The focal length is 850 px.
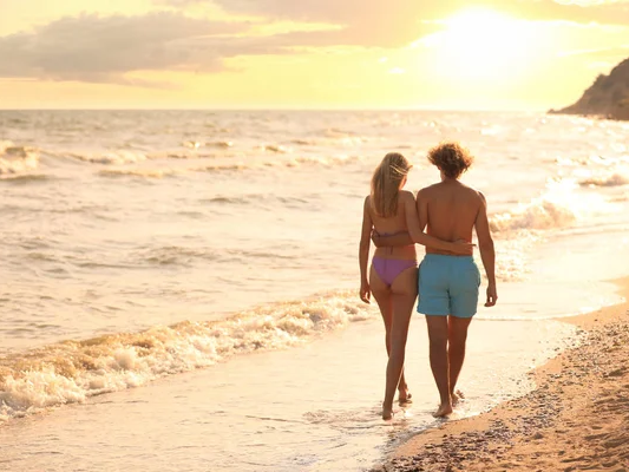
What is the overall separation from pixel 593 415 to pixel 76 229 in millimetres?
12931

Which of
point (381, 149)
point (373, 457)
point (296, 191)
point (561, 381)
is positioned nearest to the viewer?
point (373, 457)

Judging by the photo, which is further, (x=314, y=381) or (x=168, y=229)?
(x=168, y=229)

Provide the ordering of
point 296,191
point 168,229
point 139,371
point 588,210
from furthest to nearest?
1. point 296,191
2. point 588,210
3. point 168,229
4. point 139,371

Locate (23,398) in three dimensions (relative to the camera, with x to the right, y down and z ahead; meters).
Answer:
(-2.29, 1.27, 6.66)

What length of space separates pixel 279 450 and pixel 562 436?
1.73m

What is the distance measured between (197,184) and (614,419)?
23.1 meters

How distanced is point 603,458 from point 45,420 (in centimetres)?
395

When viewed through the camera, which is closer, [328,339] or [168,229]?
[328,339]

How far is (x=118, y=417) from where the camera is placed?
6.26 m

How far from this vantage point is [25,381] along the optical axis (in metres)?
6.91

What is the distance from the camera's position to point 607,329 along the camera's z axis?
8064mm

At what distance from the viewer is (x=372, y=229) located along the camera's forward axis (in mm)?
6064

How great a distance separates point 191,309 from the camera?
393 inches

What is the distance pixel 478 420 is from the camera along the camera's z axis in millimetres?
5654

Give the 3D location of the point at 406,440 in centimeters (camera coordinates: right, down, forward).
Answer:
(58, 129, 537)

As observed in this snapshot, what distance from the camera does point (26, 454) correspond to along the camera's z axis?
5.49 metres

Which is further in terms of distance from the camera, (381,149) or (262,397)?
(381,149)

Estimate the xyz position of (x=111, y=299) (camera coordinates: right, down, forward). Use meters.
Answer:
(-2.51, 0.78, 10.52)

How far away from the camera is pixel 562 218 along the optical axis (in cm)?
1855

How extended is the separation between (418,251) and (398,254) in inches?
327

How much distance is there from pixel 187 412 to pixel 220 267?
6.51 metres

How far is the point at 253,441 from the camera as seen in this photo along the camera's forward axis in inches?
219
